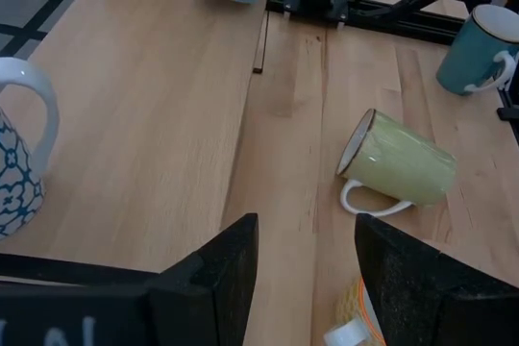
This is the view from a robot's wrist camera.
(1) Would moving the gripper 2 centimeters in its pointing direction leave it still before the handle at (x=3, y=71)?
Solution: Yes
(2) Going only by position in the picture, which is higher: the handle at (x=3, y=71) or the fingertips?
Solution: The handle at (x=3, y=71)
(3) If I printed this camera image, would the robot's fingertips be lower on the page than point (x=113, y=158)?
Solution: Yes
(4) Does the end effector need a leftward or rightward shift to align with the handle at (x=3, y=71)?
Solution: Left
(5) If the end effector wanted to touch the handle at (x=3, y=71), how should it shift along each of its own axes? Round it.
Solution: Left 14 centimeters, up 5 centimeters and forward 5 centimeters
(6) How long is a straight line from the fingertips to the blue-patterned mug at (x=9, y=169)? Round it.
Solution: 17 centimeters
